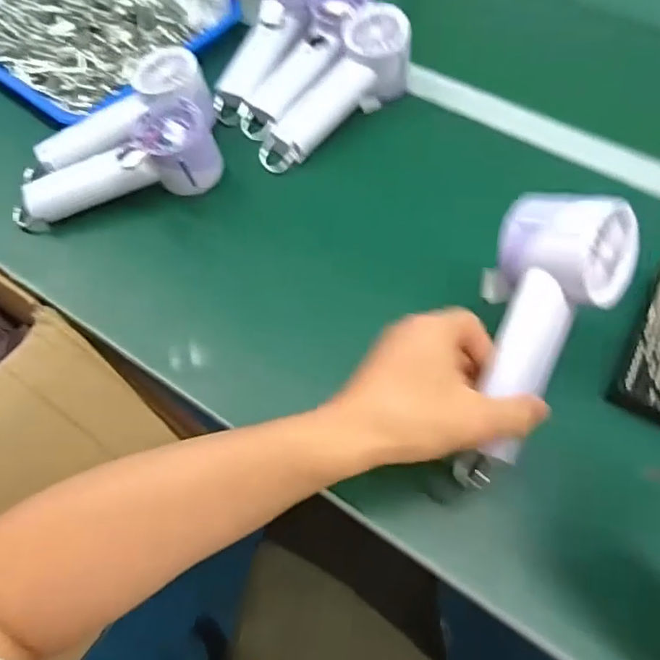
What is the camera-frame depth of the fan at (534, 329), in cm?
35.5
